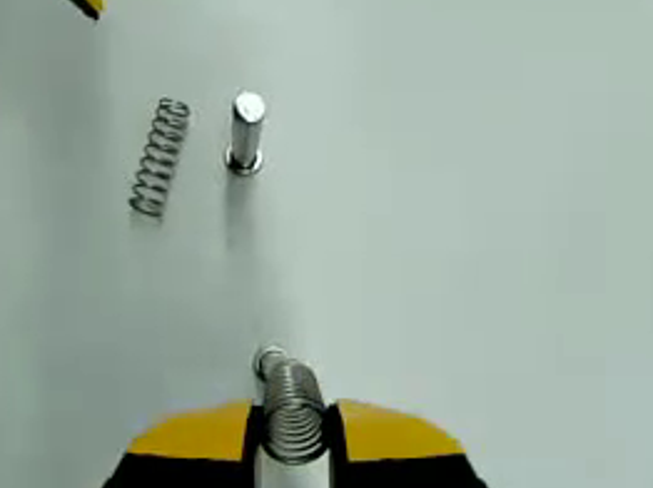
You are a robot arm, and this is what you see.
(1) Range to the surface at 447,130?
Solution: 255 millimetres
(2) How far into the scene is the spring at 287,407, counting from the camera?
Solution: 117 millimetres
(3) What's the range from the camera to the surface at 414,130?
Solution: 251 millimetres
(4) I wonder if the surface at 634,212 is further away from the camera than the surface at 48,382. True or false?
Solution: true
